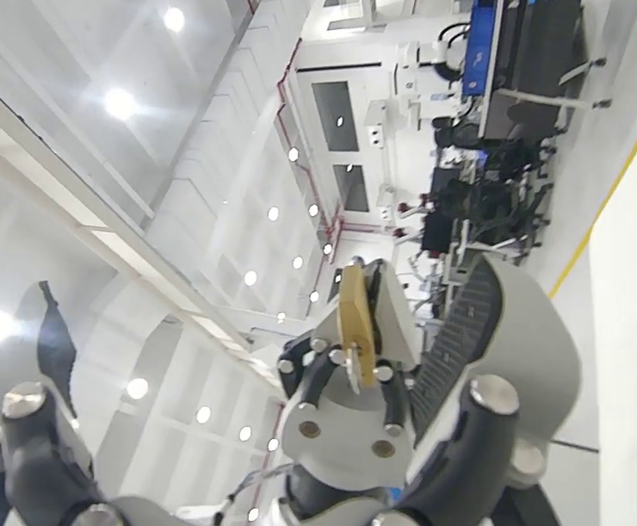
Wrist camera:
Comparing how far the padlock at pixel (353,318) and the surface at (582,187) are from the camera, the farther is the surface at (582,187).
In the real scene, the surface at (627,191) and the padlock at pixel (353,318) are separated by 0.46 m, point to point.
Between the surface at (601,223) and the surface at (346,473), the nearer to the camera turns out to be the surface at (346,473).
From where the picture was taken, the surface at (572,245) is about 3.65 m away.
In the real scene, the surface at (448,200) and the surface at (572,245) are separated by 1.90 m, point to point.
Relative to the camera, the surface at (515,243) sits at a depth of 5.29 m.
